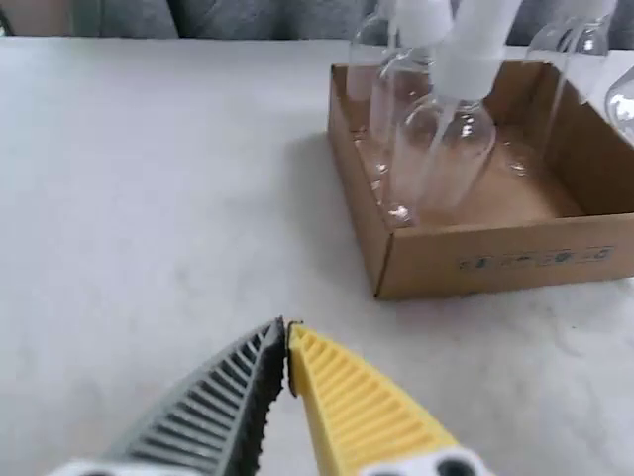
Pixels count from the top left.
Prompt: I'd like the distance from the camera to the box at pixel column 494, row 259. Measure in metres. Return JSON.
Response: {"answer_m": 0.259}

Prompt: Find the depth of point column 380, row 328. Measure in metres. Return JSON.
Response: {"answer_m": 0.271}

Prompt: Taking depth into account, what's the distance between point column 380, row 328 and the box at pixel column 494, row 259 in metres? Return JSON.
Response: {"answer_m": 0.078}

Prompt: Check which of point column 15, row 374 and point column 618, row 164 is farther from the camera. Return JSON.
Response: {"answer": "point column 618, row 164"}

Prompt: How far does the camera sit from point column 234, row 262 in metres? Return JSON.
Response: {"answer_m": 0.301}

Prompt: How far off is point column 261, row 296 from whoever took this picture in metres? Return JSON.
Response: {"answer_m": 0.284}

